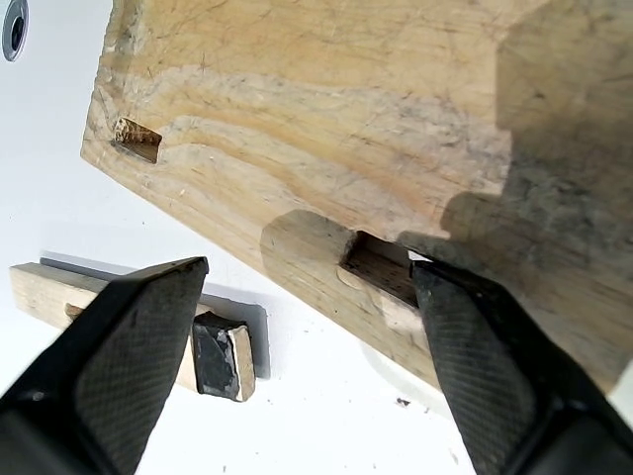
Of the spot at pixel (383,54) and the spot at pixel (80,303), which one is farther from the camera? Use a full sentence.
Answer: Out of the spot at pixel (80,303) and the spot at pixel (383,54), the one further from the camera is the spot at pixel (80,303).
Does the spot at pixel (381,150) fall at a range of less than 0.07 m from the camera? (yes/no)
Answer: No
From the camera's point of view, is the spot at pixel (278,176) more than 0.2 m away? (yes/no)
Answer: No
